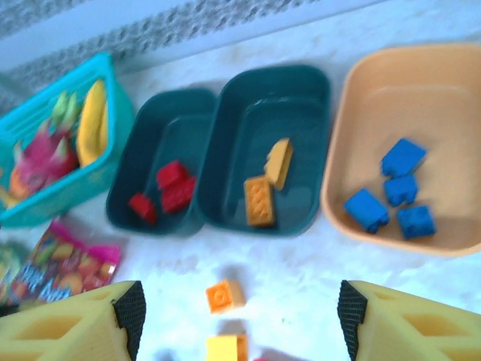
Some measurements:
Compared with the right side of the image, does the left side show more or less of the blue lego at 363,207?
less
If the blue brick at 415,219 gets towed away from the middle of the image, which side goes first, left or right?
right
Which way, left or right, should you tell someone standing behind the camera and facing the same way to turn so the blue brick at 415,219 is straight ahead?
right
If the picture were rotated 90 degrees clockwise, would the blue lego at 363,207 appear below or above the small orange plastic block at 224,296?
below
